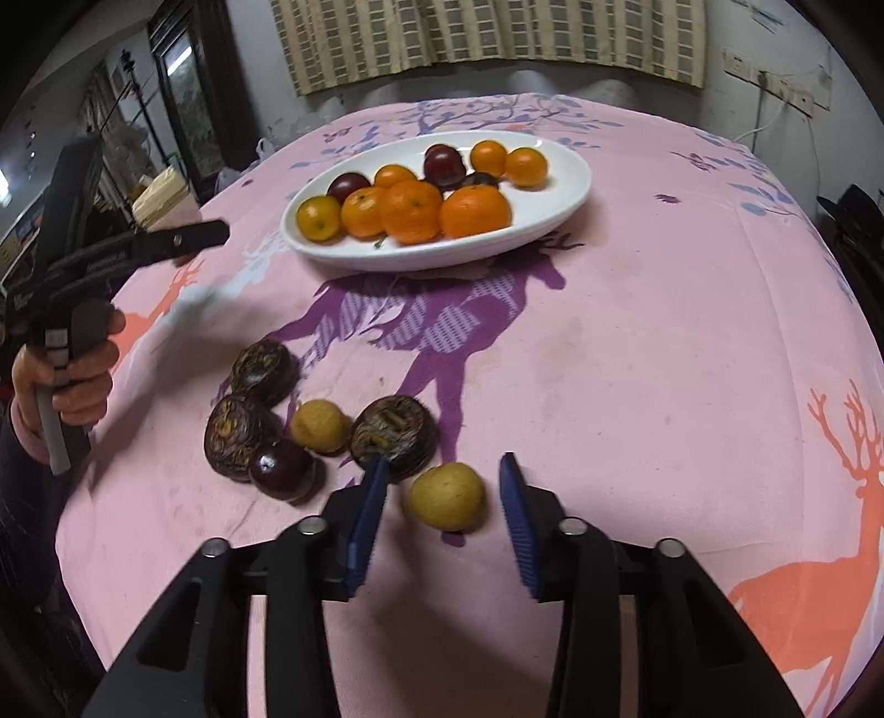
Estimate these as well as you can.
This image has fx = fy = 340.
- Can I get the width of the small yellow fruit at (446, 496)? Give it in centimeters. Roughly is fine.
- My estimate is 3 centimeters.
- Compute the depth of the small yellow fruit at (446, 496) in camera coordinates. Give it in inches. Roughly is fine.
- About 4 inches from the camera.
